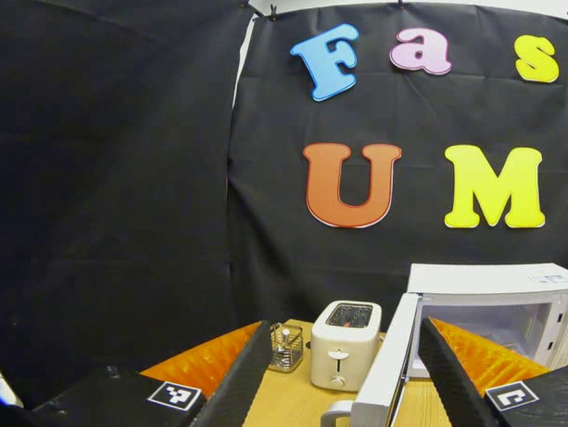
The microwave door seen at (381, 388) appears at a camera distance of 203 millimeters.
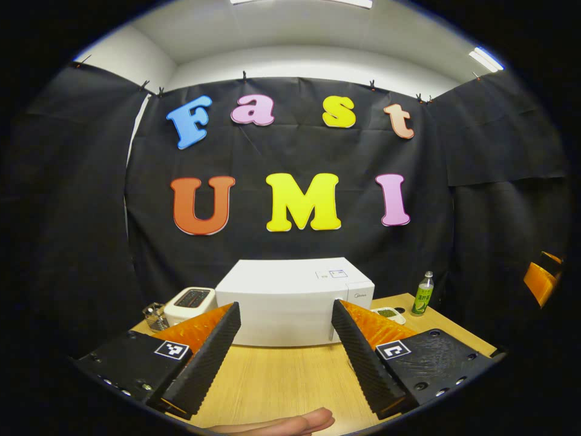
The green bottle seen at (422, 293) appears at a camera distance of 514 millimeters.
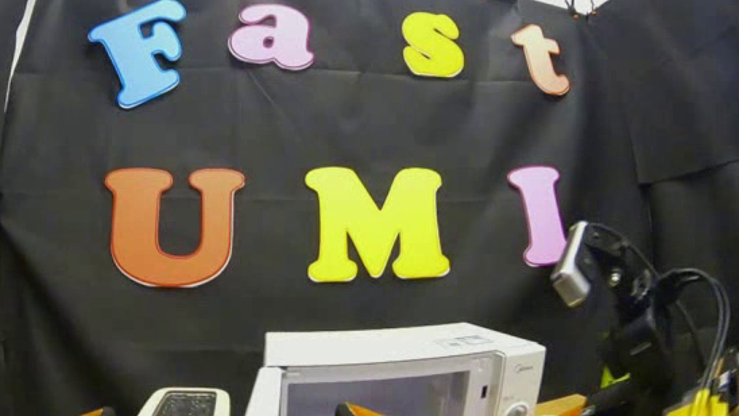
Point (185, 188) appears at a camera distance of 876 millimeters.
